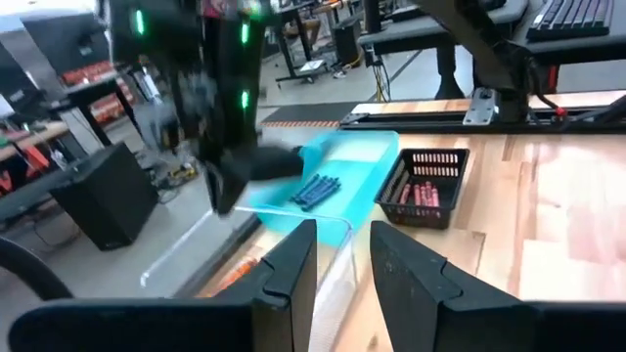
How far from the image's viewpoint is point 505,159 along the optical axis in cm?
54.3

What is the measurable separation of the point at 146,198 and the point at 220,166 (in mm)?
2534

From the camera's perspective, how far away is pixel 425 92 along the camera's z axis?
3.019 metres

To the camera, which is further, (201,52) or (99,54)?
(99,54)

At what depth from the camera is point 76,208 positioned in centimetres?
202.3

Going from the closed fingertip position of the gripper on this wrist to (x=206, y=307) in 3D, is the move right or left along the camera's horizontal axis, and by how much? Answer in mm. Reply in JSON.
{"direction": "left", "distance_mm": 22}

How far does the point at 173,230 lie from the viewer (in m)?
2.230

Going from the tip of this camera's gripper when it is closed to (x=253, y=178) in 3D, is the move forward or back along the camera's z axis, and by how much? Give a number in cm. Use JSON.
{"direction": "forward", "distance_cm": 15.5}

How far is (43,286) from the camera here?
0.289m

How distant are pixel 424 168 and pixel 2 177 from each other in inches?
117.54

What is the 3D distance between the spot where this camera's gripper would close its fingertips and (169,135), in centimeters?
20.8

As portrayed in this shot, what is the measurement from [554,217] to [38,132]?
2.905 m

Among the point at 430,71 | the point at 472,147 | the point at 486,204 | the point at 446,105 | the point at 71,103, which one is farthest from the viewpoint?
the point at 430,71

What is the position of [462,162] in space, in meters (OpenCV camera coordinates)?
(0.239, -0.026, 0.517)

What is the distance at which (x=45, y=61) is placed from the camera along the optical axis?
95.79 inches

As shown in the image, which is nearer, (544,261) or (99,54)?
(544,261)

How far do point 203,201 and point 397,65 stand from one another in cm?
279.7

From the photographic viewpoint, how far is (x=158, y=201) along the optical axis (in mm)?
2652

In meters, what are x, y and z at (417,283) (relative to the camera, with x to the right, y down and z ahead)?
(0.022, 0.023, 0.069)

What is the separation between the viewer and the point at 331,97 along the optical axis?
12.009 ft

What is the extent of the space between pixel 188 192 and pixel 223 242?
7.639 ft

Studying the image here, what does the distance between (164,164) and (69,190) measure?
1.317m

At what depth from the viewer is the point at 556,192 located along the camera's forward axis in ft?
1.483

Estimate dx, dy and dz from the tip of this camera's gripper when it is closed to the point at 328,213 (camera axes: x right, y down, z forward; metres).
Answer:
(0.011, 0.042, 0.447)

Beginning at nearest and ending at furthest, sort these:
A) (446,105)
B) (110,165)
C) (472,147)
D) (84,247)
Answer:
1. (472,147)
2. (446,105)
3. (110,165)
4. (84,247)

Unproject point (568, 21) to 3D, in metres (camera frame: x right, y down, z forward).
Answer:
(0.614, -0.383, 0.761)
